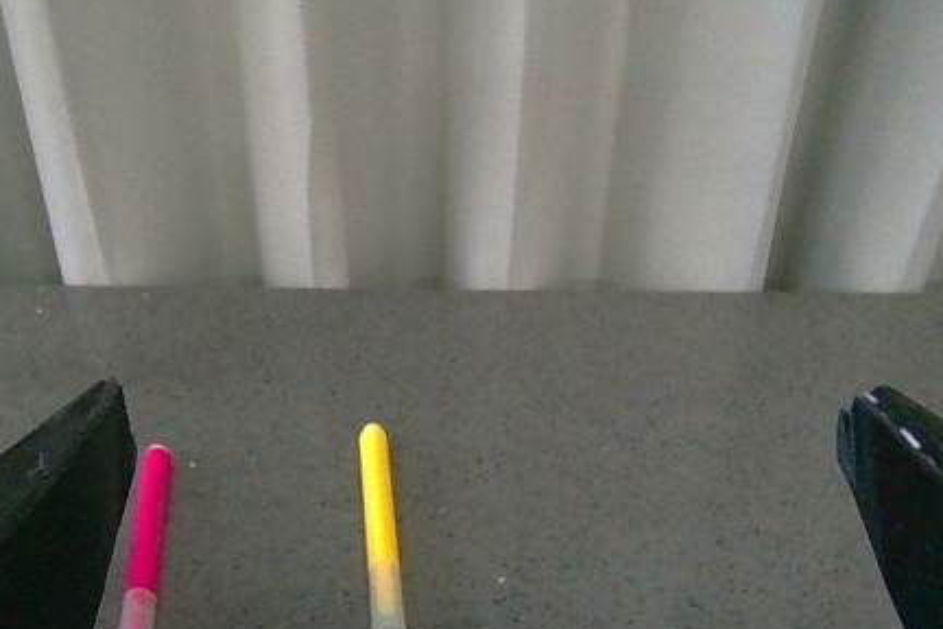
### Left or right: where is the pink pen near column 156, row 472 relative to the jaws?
Left.

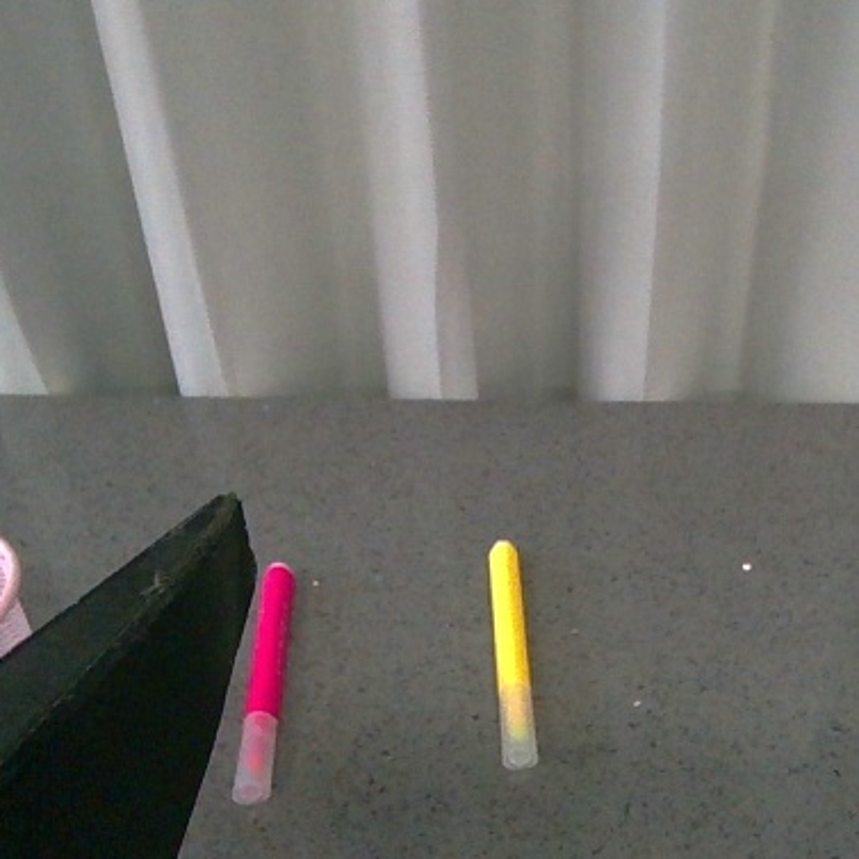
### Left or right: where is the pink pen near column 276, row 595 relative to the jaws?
Left.

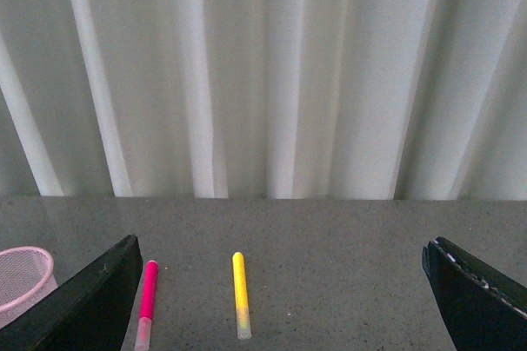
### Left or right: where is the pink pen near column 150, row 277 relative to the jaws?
Left.

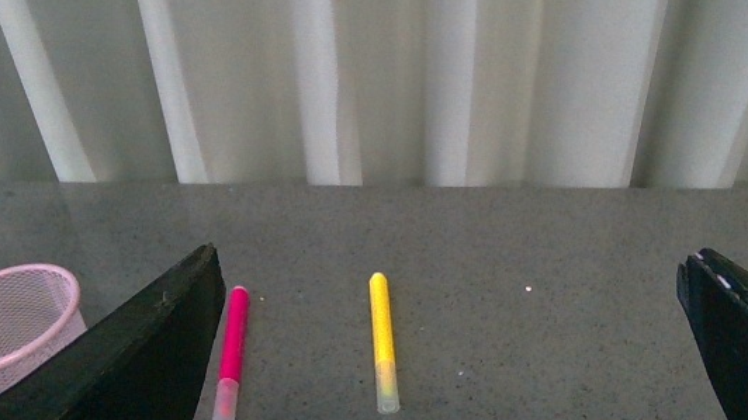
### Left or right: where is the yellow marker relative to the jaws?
Left.

